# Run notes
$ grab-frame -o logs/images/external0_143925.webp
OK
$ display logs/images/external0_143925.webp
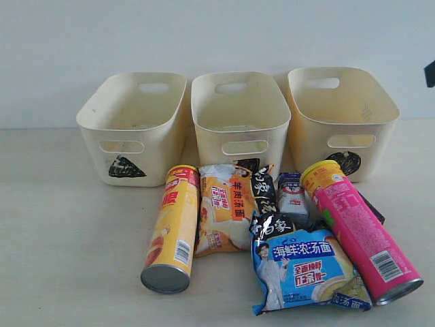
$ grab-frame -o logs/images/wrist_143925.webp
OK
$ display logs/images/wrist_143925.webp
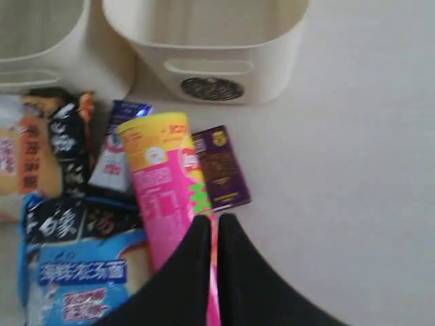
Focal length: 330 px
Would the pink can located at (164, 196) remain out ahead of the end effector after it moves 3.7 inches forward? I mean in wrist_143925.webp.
yes

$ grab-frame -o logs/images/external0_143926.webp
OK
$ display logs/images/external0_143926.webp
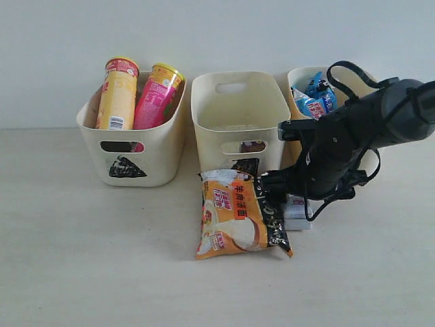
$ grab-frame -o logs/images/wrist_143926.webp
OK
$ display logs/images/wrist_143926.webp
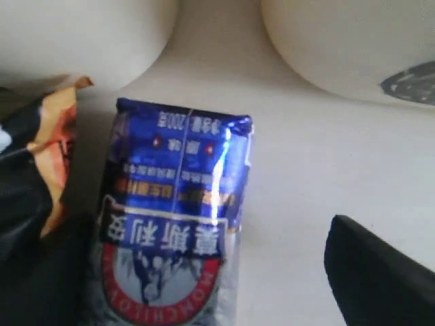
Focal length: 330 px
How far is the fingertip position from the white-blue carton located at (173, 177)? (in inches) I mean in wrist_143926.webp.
1.4 inches

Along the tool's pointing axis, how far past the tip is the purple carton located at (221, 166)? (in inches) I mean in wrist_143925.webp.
8.9 inches

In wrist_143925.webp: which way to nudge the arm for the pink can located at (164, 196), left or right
left

